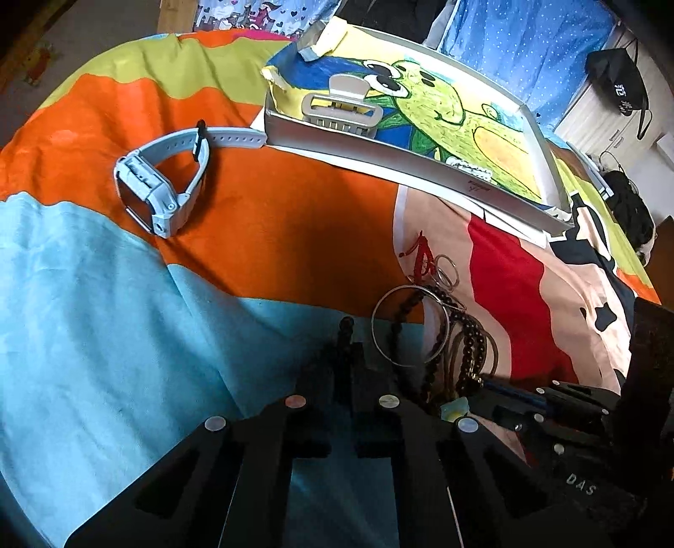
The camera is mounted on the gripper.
Which is closest to the camera between pixel (333, 150) and pixel (212, 382)?
pixel (212, 382)
Looking at this photo, what's the depth of pixel (244, 109), in centimetres? Roughly is fine. Leave out the unit.
19
What distance is pixel (212, 143) from the camera at, in centimetres? Roughly is fine. Leave out the unit.
14
depth from camera for pixel (414, 128)
In centimetres, please. Roughly is fine. Leave out the unit.
22
6 centimetres: is pixel (221, 224) farther than that from the camera? Answer yes or no.
Yes
Measure how far pixel (414, 128) and pixel (244, 109) are from each other. In centimetres, please. Roughly is fine. Leave out the unit.
17
